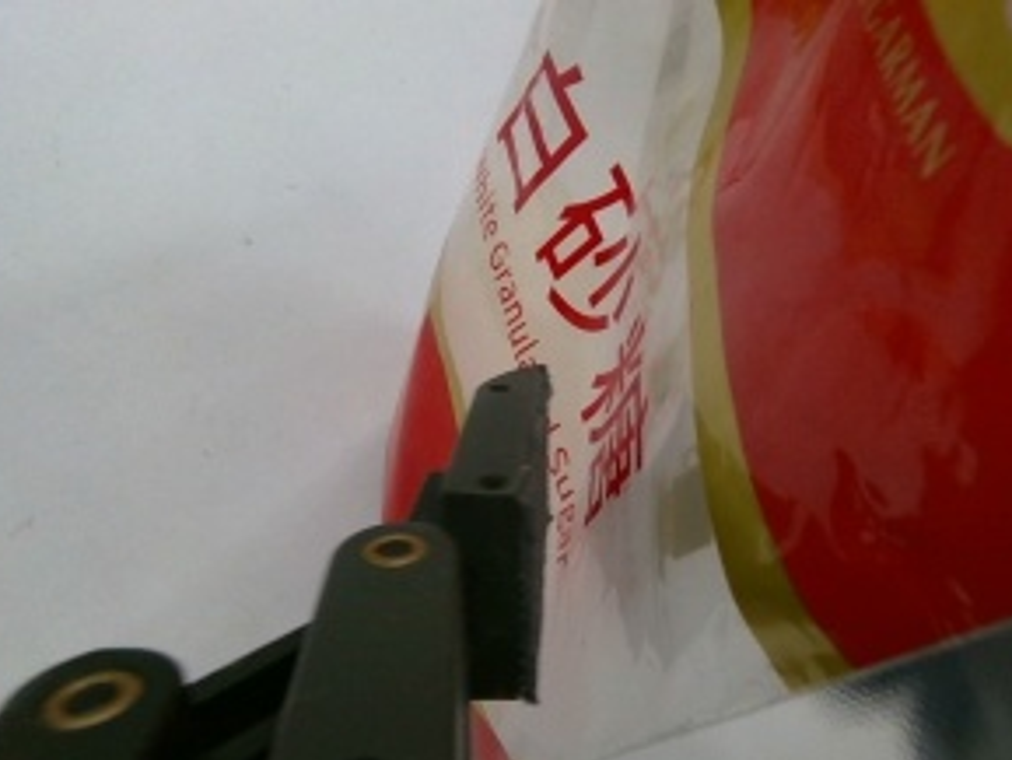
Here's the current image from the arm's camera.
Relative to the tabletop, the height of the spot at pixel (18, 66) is 0.0 cm.
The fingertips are 9.2 cm off the tabletop.
